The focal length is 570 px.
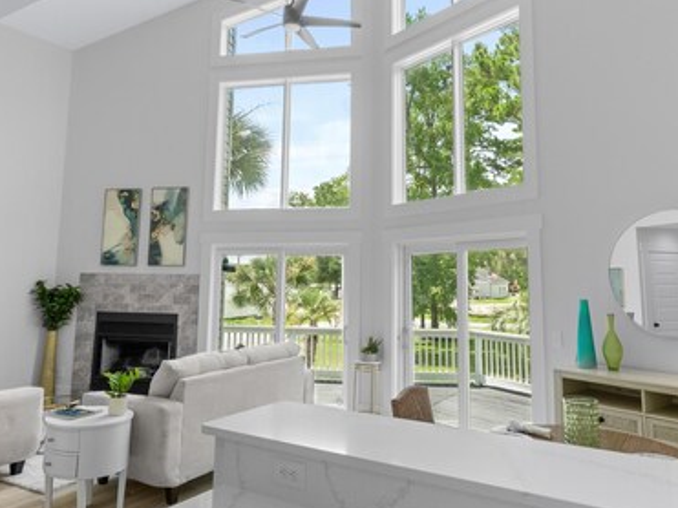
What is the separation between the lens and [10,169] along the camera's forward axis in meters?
6.97

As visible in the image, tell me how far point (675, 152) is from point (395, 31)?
3.25 metres

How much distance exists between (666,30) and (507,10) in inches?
54.9

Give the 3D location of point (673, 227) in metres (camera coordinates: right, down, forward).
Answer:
(2.30, -0.18, 3.78)

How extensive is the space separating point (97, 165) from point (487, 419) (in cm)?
556

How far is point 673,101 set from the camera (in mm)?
3808

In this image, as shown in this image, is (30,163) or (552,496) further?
(30,163)

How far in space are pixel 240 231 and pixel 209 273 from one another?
2.01ft

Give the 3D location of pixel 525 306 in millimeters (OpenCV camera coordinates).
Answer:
(1578, 431, 4763)

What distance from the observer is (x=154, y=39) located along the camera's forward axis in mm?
7260

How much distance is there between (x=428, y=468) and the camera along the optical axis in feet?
4.23

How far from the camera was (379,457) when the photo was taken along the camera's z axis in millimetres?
1377

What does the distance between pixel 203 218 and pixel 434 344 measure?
10.1ft

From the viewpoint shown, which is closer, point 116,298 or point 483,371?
point 483,371

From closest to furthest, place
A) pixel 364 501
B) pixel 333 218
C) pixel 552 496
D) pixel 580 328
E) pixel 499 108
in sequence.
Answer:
pixel 552 496
pixel 364 501
pixel 580 328
pixel 499 108
pixel 333 218

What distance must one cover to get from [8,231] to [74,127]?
1.57 meters

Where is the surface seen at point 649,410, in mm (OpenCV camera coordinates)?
(1943, 968, 3531)

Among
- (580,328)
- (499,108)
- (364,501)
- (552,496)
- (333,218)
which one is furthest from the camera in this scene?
(333,218)

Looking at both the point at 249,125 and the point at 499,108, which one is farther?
the point at 249,125

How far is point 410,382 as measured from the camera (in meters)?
5.81

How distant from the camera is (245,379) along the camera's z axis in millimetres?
4299

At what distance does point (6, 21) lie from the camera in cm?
679

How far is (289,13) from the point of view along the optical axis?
14.6 ft
